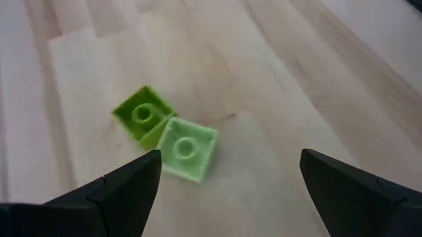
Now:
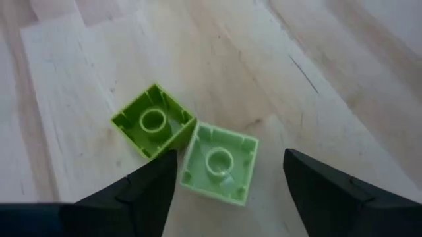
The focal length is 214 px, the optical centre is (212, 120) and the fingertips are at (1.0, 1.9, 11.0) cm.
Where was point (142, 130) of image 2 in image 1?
[134, 121]
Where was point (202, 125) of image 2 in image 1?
[173, 120]
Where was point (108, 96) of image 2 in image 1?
[112, 94]
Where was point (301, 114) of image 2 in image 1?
[270, 110]
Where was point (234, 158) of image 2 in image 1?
[196, 145]
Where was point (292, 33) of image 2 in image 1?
[269, 40]
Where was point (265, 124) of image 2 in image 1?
[238, 117]
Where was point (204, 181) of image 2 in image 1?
[175, 162]
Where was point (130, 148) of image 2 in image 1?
[127, 134]
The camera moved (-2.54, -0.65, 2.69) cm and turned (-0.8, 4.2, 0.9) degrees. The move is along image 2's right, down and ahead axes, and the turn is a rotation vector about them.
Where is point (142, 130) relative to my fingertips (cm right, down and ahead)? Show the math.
Same point in image 1: (134, 121)
Lens distortion: small
With the camera's turn undone = (134, 121) rotated by (0.8, -4.2, -0.9) degrees = (116, 119)
Parallax in x = 116 - 142 = -26 px
Pixels from centre = 116 - 212 = -96 px
Depth = (focal length · move right - pixels from centre · move ahead) / parallax = (214 · (-2.54) - (-96) · 2.69) / (-26) = (-543.56 - (-258.24)) / (-26) = -285.32 / (-26) = 11.0 cm
Right of the camera = (x - centre x) · depth / focal length = (142 - 212) · 11.0 / 214 = -3.6 cm
Down from the camera = (y - centre y) · depth / focal length = (130 - 120) · 11.0 / 214 = 0.5 cm
From the fingertips = (right, down, depth) - fingertips = (-3.6, 0.5, 11.0) - (1.0, 1.9, 11.0) = (-4.6, -1.4, 0.0) cm
Would closing now pinch that exact spot? maybe
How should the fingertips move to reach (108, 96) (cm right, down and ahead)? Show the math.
Same point in image 1: (112, 94)
Lens distortion: small, but there's too little parallax to triangulate reliably
Depth by eye ≈ 13.7 cm
Right of the camera = (x - centre x) · depth / focal length = (108 - 212) · 13.7 / 214 = -6.7 cm
Down from the camera = (y - centre y) · depth / focal length = (96 - 120) · 13.7 / 214 = -1.5 cm
From the fingertips = (right, down, depth) - fingertips = (-6.7, -1.5, 13.7) - (1.0, 1.9, 11.0) = (-7.7, -3.4, 2.7) cm
Would closing now pinch that exact spot? no
